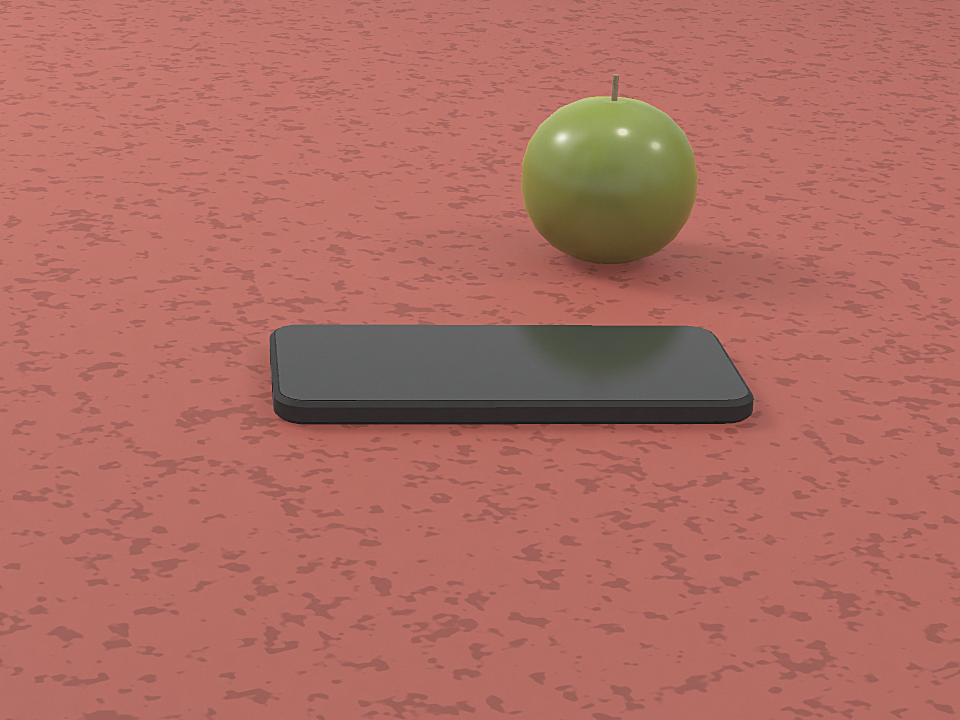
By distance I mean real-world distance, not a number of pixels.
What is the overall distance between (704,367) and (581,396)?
5.3 cm

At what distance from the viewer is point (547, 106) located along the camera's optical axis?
3.694 feet

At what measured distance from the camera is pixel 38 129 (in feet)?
3.418

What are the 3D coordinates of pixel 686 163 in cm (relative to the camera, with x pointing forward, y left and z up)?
(86.5, -8.0, 7.6)

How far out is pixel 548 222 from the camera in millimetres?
866

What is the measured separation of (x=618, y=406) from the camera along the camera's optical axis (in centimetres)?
72.4

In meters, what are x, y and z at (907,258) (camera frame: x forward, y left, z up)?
(0.911, -0.174, 0.041)

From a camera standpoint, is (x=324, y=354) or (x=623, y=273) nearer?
(x=324, y=354)

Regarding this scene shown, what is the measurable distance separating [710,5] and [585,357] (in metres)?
0.673

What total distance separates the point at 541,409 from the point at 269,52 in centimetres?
54.1

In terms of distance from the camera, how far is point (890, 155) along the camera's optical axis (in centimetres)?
106.4

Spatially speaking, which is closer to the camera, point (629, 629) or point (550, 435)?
point (629, 629)

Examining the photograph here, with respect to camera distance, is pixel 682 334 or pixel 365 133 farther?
pixel 365 133

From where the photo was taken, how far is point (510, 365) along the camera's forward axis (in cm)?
75.1

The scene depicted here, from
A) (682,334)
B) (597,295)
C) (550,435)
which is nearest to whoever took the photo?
(550,435)

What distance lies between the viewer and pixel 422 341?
2.523ft

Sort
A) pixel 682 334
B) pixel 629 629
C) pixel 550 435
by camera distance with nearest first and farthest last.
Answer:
pixel 629 629
pixel 550 435
pixel 682 334

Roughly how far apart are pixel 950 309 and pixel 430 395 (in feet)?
0.775

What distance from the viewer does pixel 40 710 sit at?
538 mm

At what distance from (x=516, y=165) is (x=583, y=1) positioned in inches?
15.37

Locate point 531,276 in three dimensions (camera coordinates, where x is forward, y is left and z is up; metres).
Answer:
(0.868, -0.020, 0.032)

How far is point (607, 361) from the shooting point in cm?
75.8

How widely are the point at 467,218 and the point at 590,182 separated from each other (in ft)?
0.325
